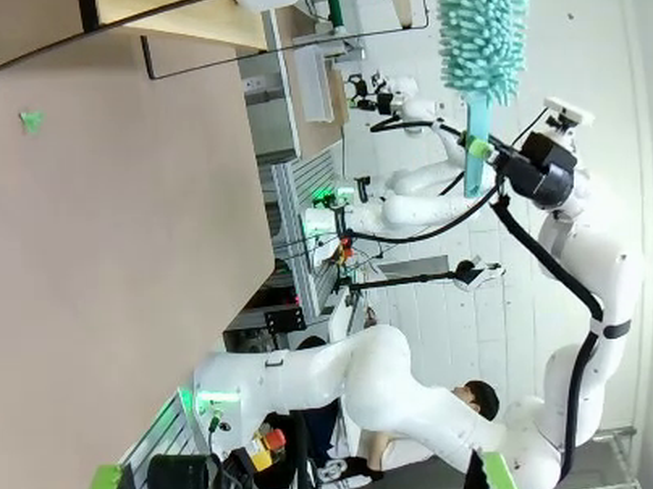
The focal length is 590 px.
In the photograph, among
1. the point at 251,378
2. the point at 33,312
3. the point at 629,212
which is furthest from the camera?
the point at 629,212

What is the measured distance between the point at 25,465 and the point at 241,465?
31.03 inches

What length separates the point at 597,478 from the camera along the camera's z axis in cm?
328.7

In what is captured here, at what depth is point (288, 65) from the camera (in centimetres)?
191.3

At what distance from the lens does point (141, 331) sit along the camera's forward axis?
627 mm

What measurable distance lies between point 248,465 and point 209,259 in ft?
1.669

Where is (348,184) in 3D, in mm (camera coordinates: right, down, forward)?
(105, -284, 2768)

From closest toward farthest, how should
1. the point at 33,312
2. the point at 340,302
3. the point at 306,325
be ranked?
the point at 33,312, the point at 306,325, the point at 340,302

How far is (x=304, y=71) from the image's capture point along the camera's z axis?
2.080m

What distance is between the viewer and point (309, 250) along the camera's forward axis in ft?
6.824

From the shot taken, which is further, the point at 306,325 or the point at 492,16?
the point at 306,325

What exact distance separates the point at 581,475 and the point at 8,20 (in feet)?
12.665

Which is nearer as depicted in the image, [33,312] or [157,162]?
[33,312]

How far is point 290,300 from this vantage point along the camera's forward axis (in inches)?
85.99

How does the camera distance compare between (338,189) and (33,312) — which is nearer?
(33,312)

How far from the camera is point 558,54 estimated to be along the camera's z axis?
3069mm

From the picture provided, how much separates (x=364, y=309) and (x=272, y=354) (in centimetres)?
172.0

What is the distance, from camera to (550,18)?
3026mm

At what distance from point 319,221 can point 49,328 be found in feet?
5.615

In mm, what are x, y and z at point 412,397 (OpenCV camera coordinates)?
(148, 256, 957)

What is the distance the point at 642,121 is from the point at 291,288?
231.6 cm

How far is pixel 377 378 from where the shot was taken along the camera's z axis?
945 mm

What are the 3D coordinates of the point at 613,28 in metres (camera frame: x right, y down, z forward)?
(1.649, -1.271, 2.942)
